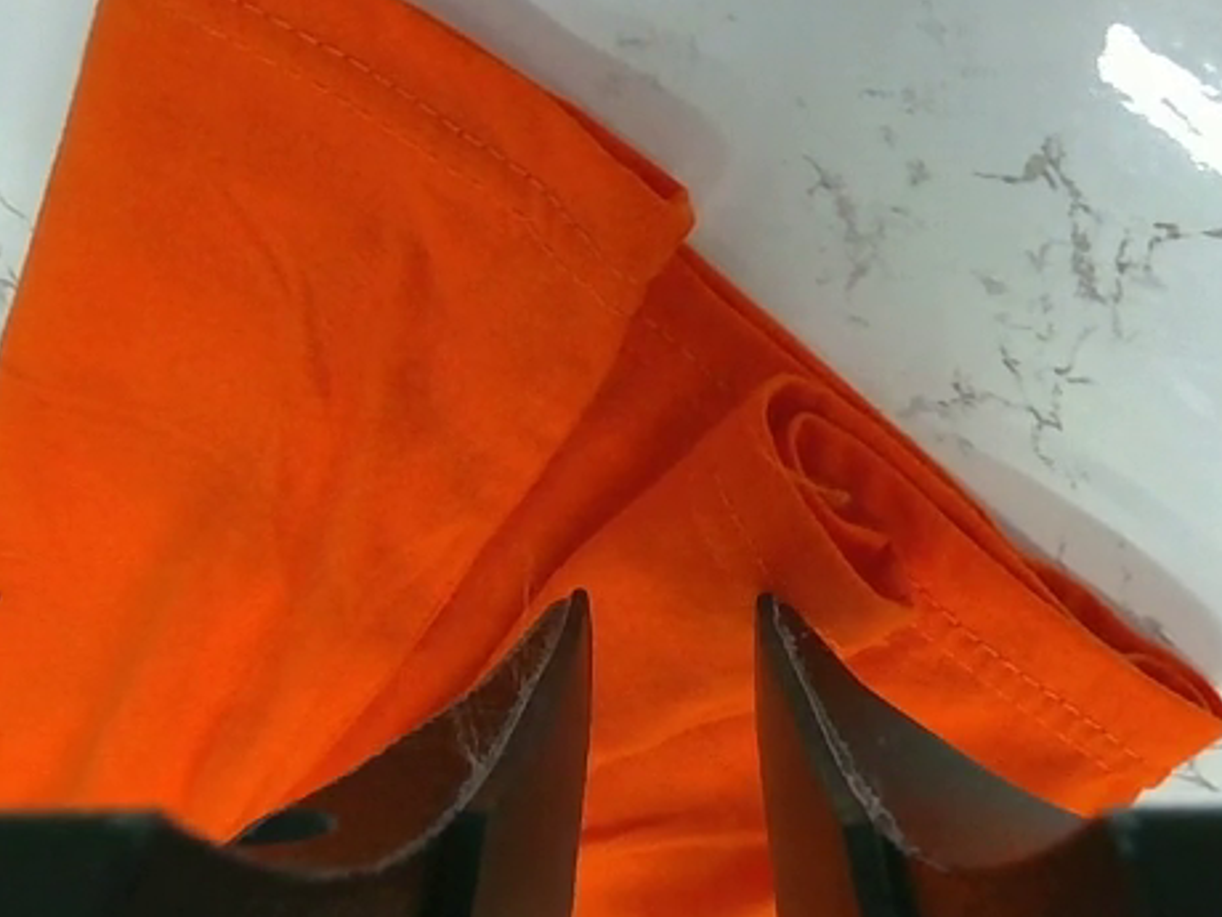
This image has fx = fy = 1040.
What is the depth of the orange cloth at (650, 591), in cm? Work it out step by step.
True span ≈ 21.2 cm
Endpoints: (12, 318), (1130, 797)
Span in pixels = √((1130 − 12)² + (797 − 318)²) = 1216 px
Distance = focal length × true span / span in pixels = 1040 × 21.2 / 1216 = 18.1 cm
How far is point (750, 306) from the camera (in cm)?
15.7
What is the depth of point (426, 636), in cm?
19.7
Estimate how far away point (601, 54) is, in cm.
14.7
